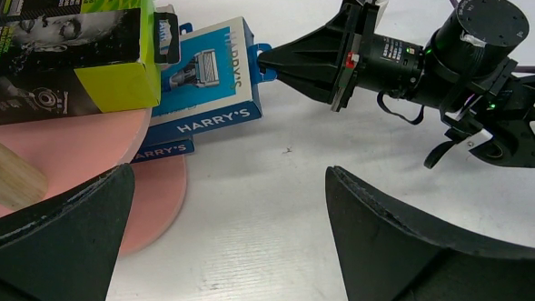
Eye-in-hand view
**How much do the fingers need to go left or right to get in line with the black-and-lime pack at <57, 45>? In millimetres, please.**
Left 120 millimetres.

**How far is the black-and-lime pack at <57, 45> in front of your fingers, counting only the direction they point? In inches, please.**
Approximately 4.4 inches.

